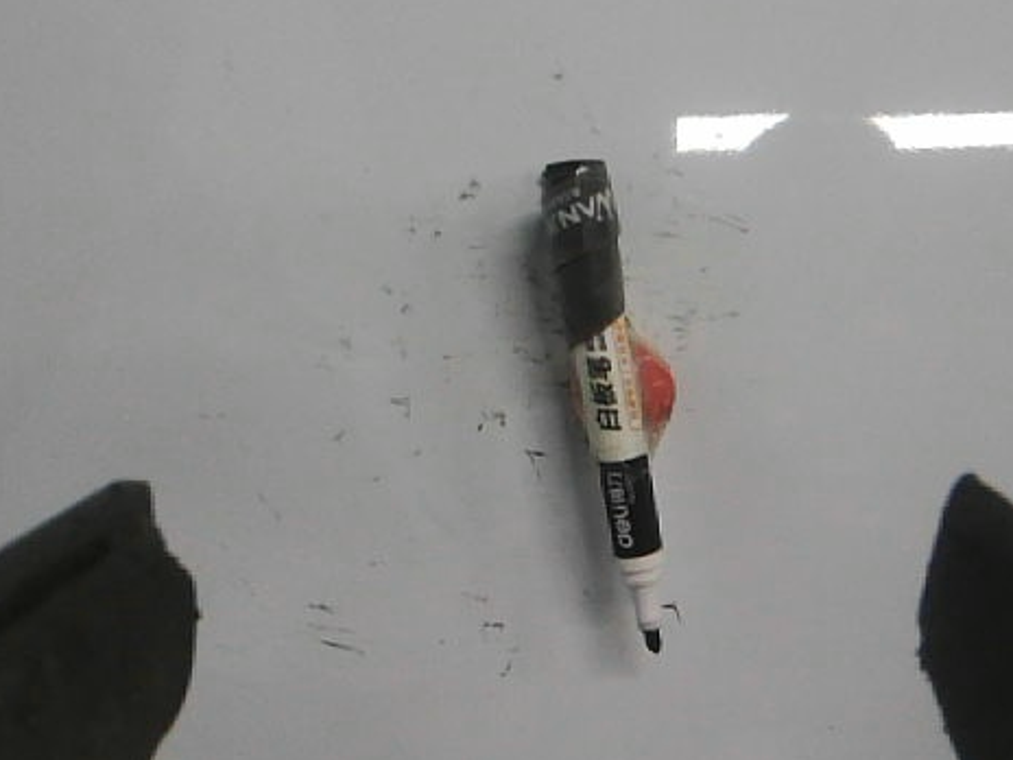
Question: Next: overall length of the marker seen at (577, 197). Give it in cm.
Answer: 14.2 cm

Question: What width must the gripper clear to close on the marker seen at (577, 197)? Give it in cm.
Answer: 1.6 cm

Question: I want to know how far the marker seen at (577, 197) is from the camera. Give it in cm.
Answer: 28.1 cm

